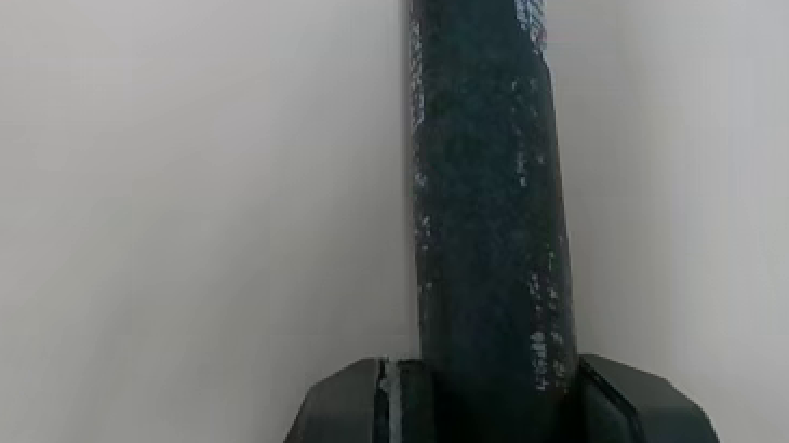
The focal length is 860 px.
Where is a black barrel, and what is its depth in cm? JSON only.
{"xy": [498, 333], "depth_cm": 8.5}
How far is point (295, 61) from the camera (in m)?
0.12
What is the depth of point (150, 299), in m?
0.10
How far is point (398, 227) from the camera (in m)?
0.11
